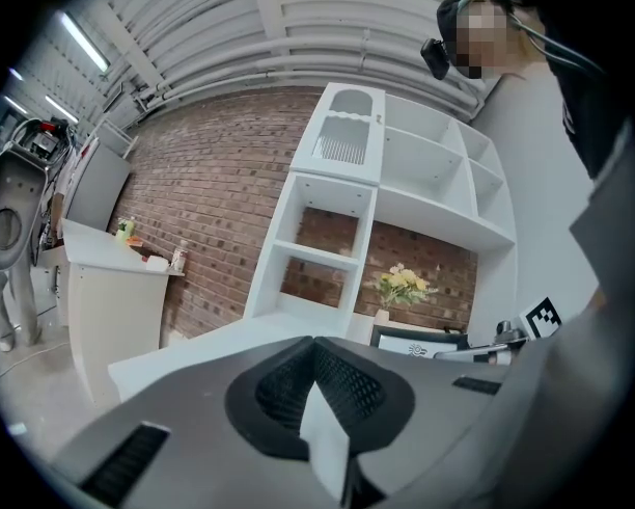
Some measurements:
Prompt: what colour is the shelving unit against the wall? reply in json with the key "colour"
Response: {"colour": "white"}

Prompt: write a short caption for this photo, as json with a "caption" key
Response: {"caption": "gripper's-eye view of a room with shelves, flowers and a brick wall"}

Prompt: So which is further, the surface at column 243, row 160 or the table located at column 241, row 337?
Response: Between the surface at column 243, row 160 and the table located at column 241, row 337, the one lying at greater depth is the surface at column 243, row 160.

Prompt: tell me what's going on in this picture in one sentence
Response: a fisheye view from behind a gripper looks towards a shelving unit by a brick wall, with a vase of flowers below it and a person at the upper right.

